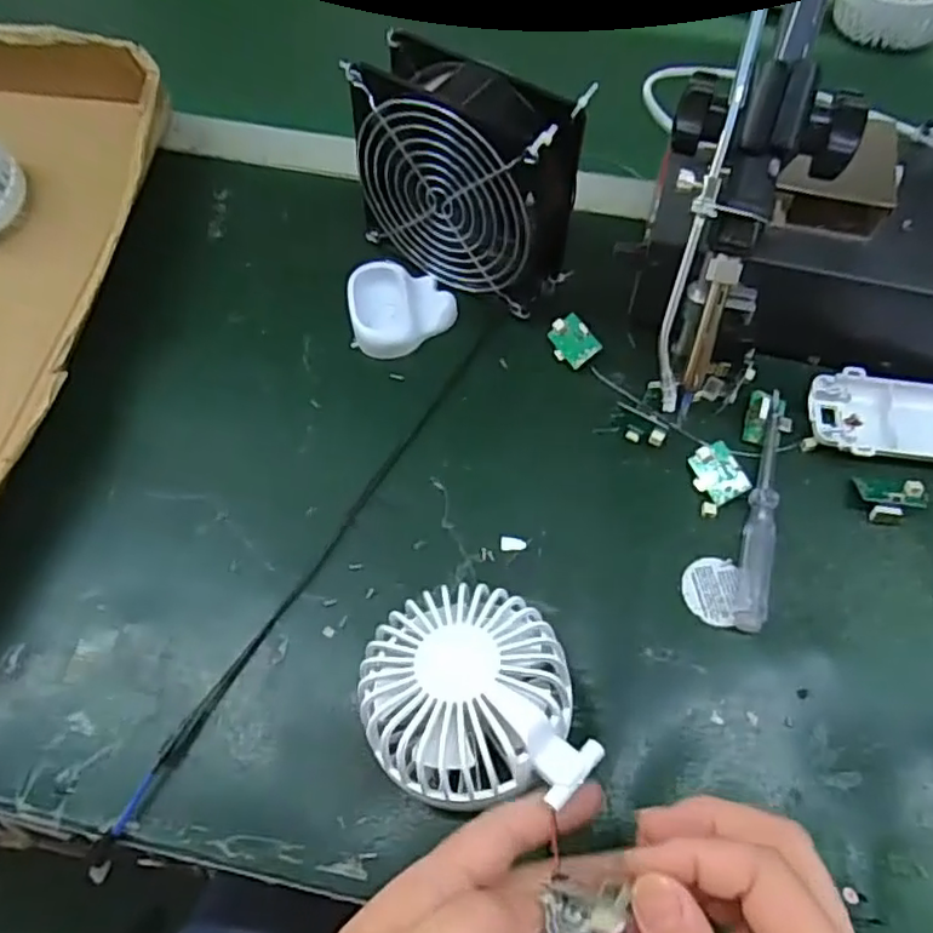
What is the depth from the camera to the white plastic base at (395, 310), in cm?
43.9
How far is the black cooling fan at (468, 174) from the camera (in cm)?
41.3
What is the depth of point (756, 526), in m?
0.373
